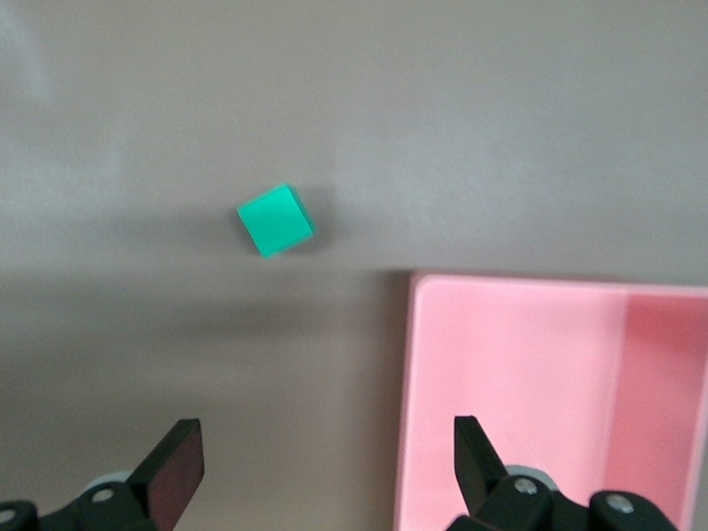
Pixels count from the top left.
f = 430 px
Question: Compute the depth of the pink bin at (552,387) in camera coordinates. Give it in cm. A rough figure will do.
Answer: Roughly 44 cm

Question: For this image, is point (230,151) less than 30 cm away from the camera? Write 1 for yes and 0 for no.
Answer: 0

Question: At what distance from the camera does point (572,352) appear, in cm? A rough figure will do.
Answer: Roughly 43 cm

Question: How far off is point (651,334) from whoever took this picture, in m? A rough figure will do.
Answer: Roughly 0.39 m

